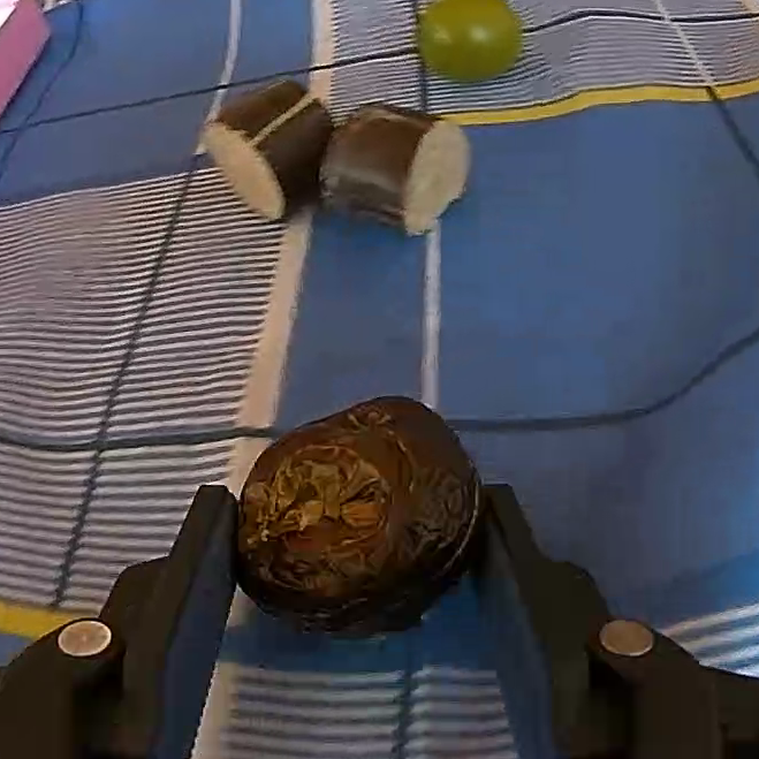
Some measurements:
Ignore everything else; how wide is the dark round fruit @ column 364, row 509?
(1) 3.7 cm
(2) 7.5 cm
(1)
How much distance separates the camera from the dark round fruit @ column 364, row 509?
(1) 10.2 cm
(2) 16.9 cm
(3) 28.0 cm
(1)
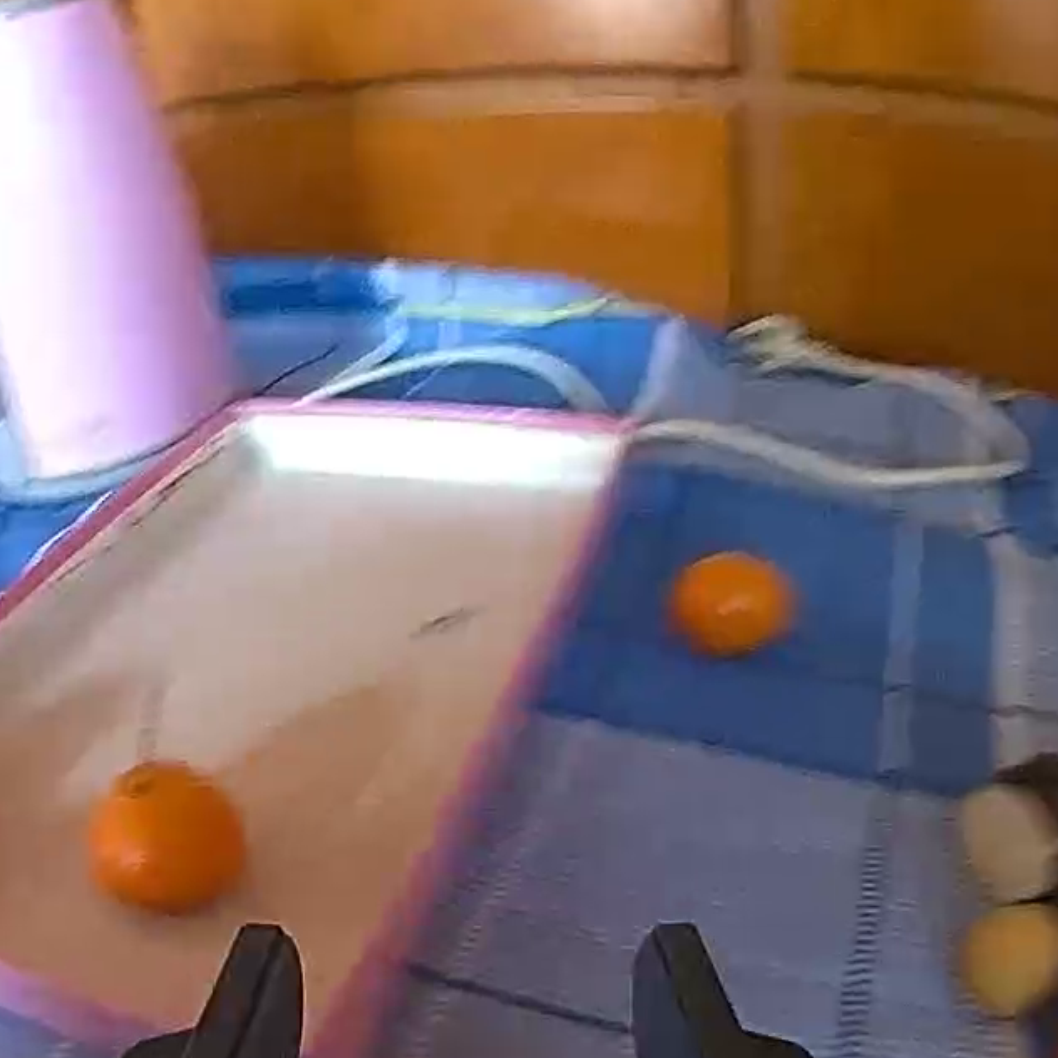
Ignore everything else; how wide is the smaller orange @ column 734, row 598?
(1) 10.1 cm
(2) 6.5 cm
(3) 2.7 cm
(4) 4.2 cm
(4)
How much distance separates the camera from the pink-rimmed white tray?
(1) 61.9 cm
(2) 21.5 cm
(3) 12.7 cm
(4) 36.5 cm
(4)
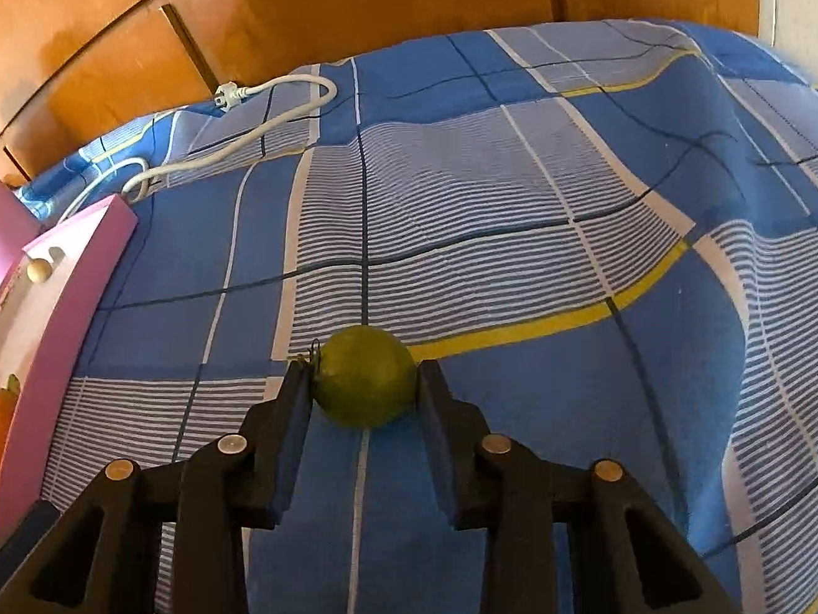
Ignore everything else; how wide is the green fruit @ column 366, row 372?
(1) 1.6 cm
(2) 0.9 cm
(3) 5.4 cm
(4) 3.0 cm
(4)
How much distance separates the camera from the green fruit @ column 366, row 372?
(1) 22.1 cm
(2) 10.4 cm
(3) 46.9 cm
(2)
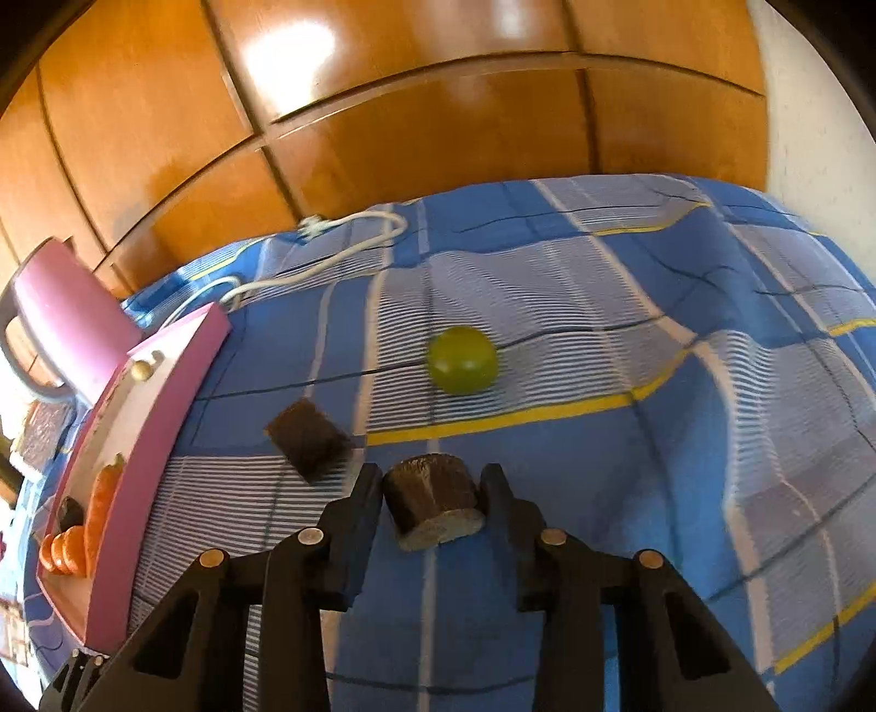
How much distance separates the camera from the blue checked cloth?
(1) 11.6 cm
(2) 20.9 cm
(3) 67.9 cm
(4) 37.6 cm
(1)
